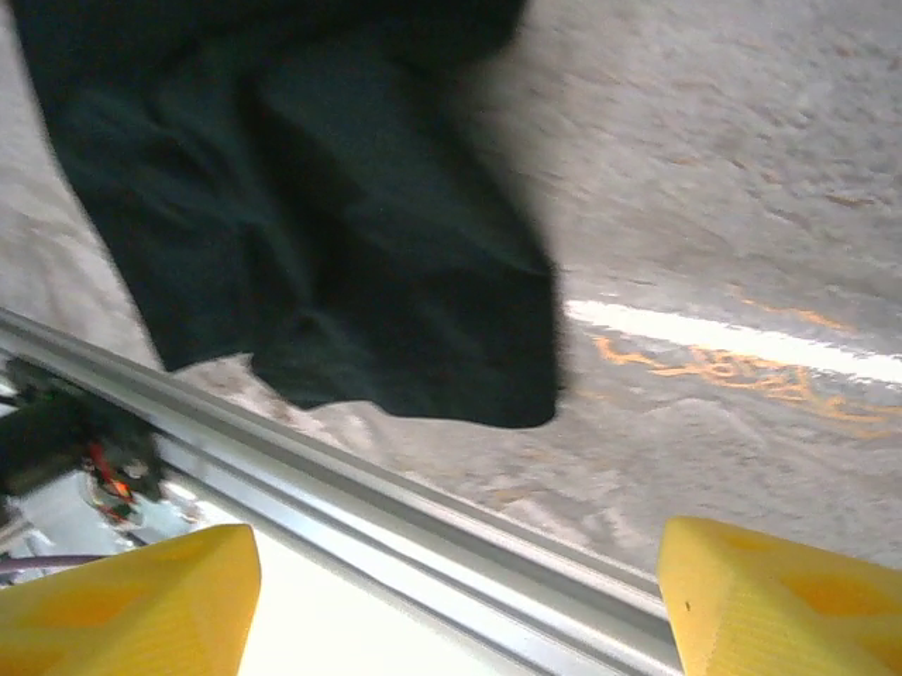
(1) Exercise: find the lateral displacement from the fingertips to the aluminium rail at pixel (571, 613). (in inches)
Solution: I'd say 1.8in to the right.
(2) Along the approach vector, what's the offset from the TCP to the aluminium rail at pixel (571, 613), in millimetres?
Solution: 78mm in the pointing direction.
